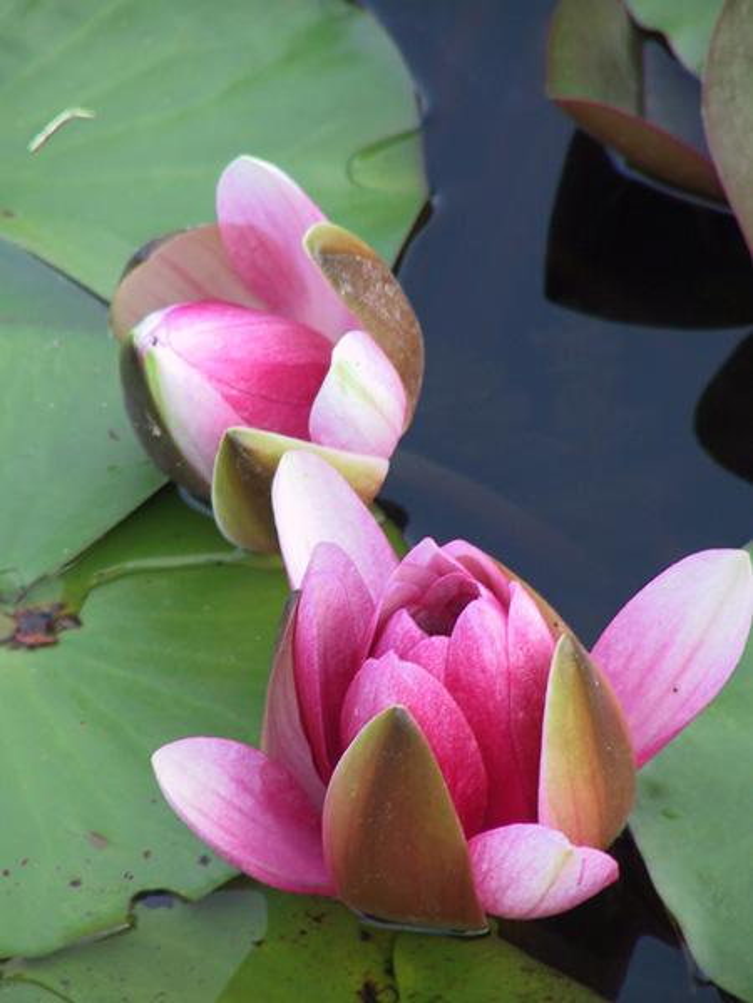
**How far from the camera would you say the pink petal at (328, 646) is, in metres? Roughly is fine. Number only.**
0.30

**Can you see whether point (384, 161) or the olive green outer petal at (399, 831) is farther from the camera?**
point (384, 161)

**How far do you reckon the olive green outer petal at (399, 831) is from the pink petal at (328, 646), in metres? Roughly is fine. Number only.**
0.04

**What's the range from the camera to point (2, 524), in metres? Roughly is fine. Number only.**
0.38

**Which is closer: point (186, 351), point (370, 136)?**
point (186, 351)

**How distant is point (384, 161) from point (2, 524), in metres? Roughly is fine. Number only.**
0.15

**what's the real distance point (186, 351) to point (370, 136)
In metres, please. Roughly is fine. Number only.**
0.13

